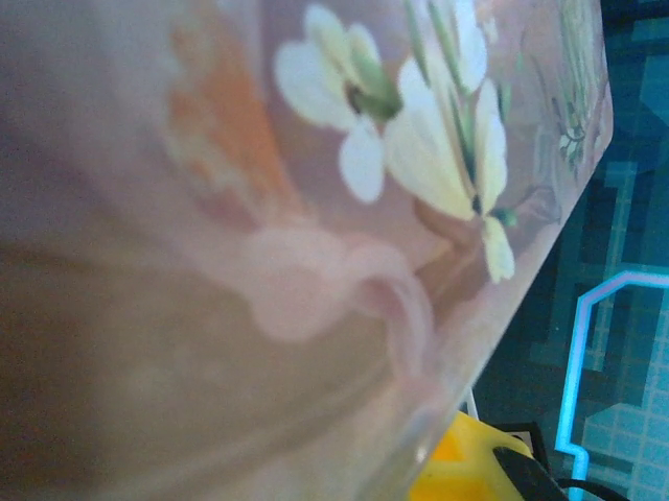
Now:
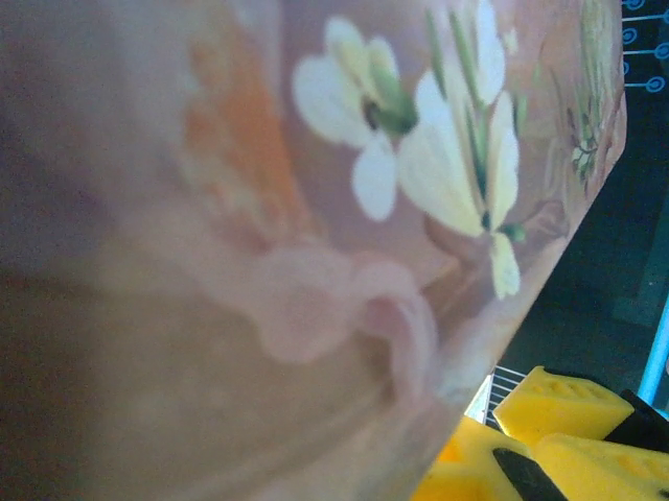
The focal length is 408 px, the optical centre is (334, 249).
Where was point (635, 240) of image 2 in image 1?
[540, 290]
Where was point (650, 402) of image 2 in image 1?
[569, 438]
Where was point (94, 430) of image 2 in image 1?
moved
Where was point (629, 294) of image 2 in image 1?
[541, 339]
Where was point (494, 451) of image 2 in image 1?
on the gripper
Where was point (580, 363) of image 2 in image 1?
[507, 407]
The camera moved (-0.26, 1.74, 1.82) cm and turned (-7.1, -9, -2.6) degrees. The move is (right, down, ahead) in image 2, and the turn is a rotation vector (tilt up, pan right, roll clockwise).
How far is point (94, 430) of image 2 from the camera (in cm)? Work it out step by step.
Same point in image 1: it moved, so can't triangulate
Depth by eye: about 2.7 cm
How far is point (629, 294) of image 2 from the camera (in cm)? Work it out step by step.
Same point in image 1: (541, 339)
Lens distortion: small
With the camera's turn undone = (541, 339) rotated by (7.1, 9, 2.6) degrees = (620, 305)
Parallax in y = 305 - 294 = 11 px
Pixels from centre = 305 - 249 = 56 px
Depth = (focal length * move down - pixels from centre * move ahead) / parallax = (408 * 1.74 - 56 * 1.82) / 11 = (709.92 - 101.92) / 11 = 608 / 11 = 55.3 cm
